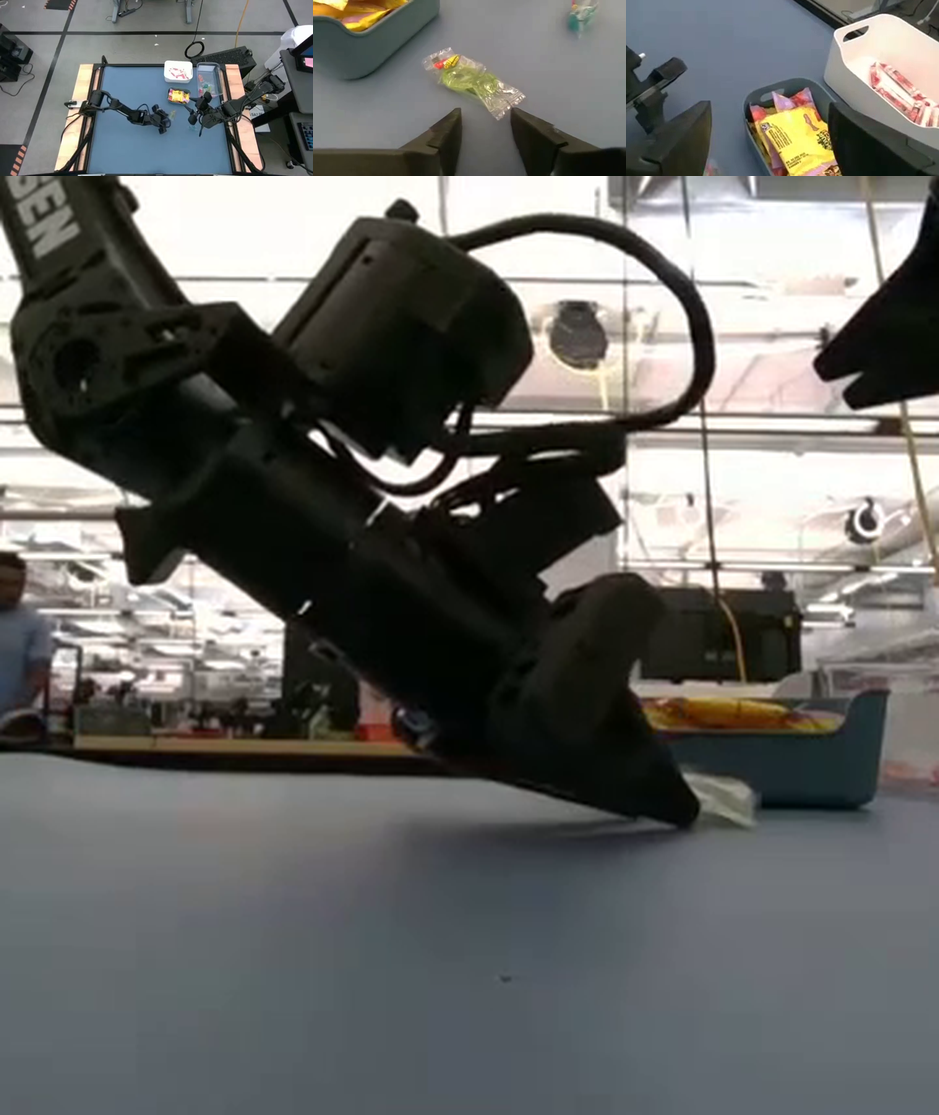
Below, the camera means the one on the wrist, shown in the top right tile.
Is the closest approach of the TCP's axis to the teal container at pixel (799,145) within 5 cm? (Y/N) N.
For this image, determine the depth of the teal container at pixel (799,145). 26.1 cm.
